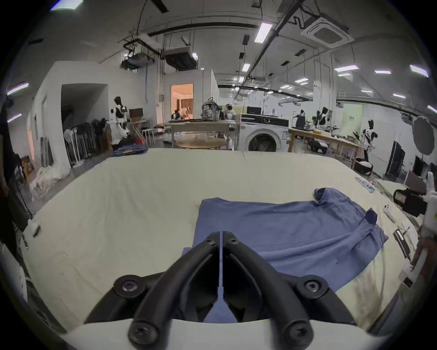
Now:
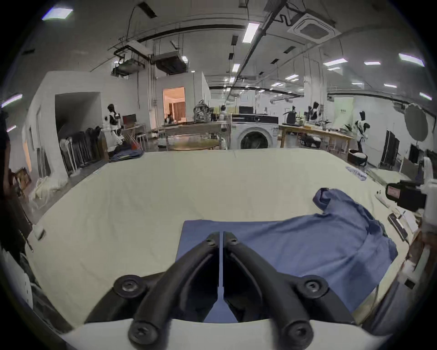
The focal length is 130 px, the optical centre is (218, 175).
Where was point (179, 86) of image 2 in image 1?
[187, 82]
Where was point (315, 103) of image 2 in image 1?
[324, 108]
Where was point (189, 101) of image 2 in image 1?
[197, 99]
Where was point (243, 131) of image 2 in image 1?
[252, 132]
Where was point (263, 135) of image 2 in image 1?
[272, 137]
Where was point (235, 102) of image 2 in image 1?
[243, 102]
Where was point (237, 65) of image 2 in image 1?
[248, 65]
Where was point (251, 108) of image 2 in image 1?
[259, 109]
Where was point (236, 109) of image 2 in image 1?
[244, 109]
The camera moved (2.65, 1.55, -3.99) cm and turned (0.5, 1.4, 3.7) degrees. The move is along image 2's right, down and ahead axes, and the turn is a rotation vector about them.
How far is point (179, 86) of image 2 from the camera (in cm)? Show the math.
Match in image 1: (187, 82)
Lens distortion: too large to triangulate
Depth ≈ 513.9 cm
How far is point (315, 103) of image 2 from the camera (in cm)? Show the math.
Match in image 1: (324, 108)
Lens distortion: too large to triangulate
Depth ≈ 308.9 cm
